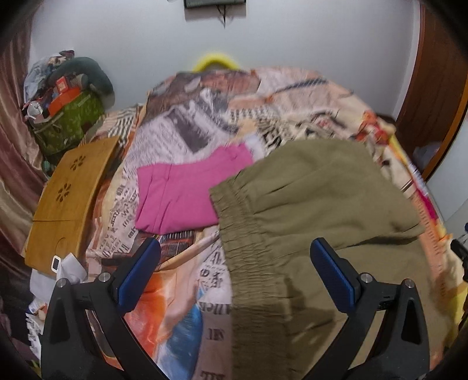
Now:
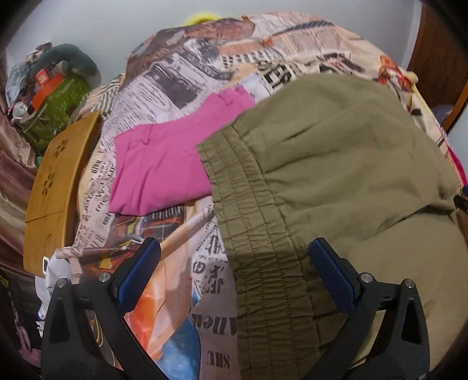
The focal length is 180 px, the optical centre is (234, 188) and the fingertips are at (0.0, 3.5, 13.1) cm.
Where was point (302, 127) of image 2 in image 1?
[283, 183]
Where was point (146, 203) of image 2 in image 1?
[166, 226]
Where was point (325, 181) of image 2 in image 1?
[293, 220]
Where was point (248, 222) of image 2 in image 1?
[242, 242]
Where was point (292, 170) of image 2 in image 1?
[272, 212]
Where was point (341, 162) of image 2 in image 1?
[308, 208]
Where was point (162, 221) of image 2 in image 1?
[177, 240]
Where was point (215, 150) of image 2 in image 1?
[222, 194]
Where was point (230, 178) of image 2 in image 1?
[232, 215]
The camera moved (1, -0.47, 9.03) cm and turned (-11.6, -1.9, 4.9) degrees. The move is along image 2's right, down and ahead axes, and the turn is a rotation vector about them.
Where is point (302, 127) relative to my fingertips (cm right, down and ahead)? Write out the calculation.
Same point in image 1: (283, 183)
Lens distortion: too large to triangulate
Depth by eye ≈ 15.6 cm
Right of the camera ≈ 6.4 cm
Down from the camera ≈ -5.8 cm
From the fingertips = (right, down, depth) - fingertips = (6.4, -5.8, 15.6) - (0.0, 3.5, 13.1) = (6.4, -9.3, 2.5) cm
Would closing now pinch that exact spot? no
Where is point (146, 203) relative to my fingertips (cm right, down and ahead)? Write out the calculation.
Same point in image 1: (166, 226)
Lens distortion: too large to triangulate
Depth by eye ≈ 21.6 cm
Right of the camera ≈ -11.6 cm
Down from the camera ≈ 2.1 cm
From the fingertips = (right, down, depth) - fingertips = (-11.6, 2.1, 21.6) - (0.0, 3.5, 13.1) = (-11.6, -1.4, 8.5) cm
Would closing now pinch that exact spot? no
